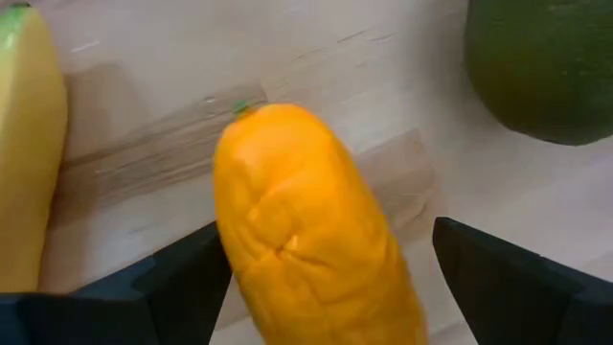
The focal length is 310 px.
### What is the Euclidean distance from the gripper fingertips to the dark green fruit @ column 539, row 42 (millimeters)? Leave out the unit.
77

